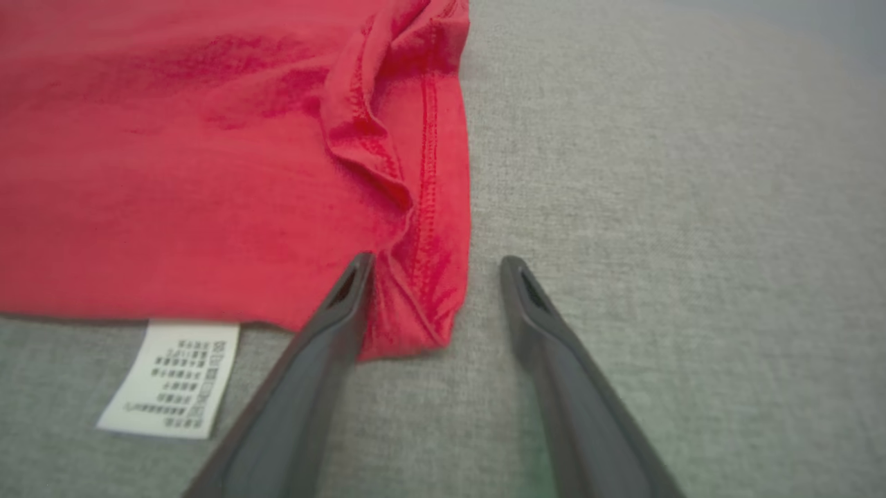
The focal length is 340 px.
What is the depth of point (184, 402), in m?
0.08
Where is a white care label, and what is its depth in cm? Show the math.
Pixel: (169, 377)
Edge pixels: (152, 436), (185, 321)
Apparent size = sqrt((185 - 152)**2 + (436 - 321)**2) = 120 px
True size ~ 3.1 cm
Distance from the camera = focal length * true size / apparent size = 340 * 3.1 / 120 = 8.8 cm
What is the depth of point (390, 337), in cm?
9.1
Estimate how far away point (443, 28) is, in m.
0.15
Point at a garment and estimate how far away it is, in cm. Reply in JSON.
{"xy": [172, 172], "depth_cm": 11.4}
